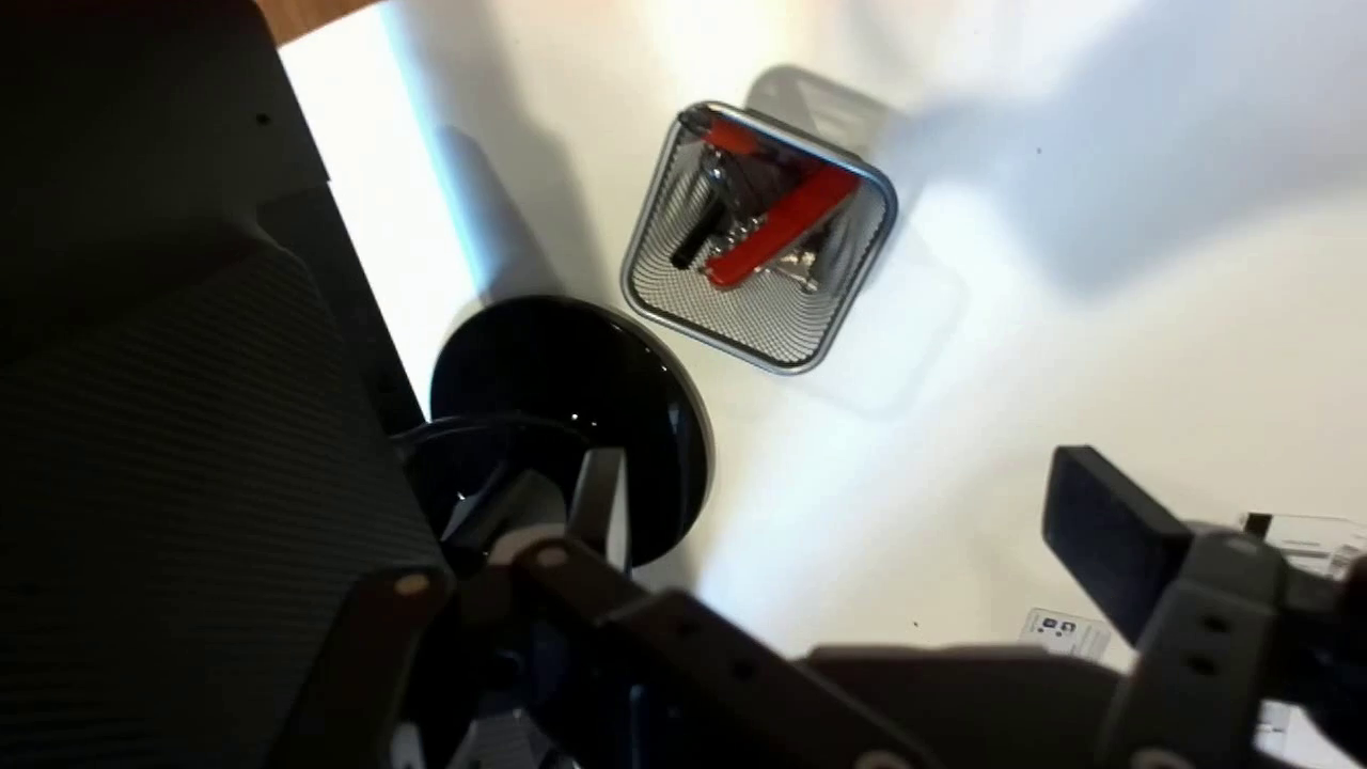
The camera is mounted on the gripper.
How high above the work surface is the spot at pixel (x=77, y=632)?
31.3 centimetres
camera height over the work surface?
42.9 centimetres
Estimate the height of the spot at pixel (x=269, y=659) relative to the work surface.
27.3 centimetres
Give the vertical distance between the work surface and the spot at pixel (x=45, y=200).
24.9 centimetres
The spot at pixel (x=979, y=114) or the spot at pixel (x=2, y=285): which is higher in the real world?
The spot at pixel (x=2, y=285)
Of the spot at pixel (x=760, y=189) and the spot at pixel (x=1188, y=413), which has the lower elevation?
The spot at pixel (x=1188, y=413)
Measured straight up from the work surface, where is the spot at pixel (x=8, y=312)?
27.8 centimetres
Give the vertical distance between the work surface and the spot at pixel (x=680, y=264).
6.0 centimetres
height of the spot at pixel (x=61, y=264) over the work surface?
25.7 centimetres
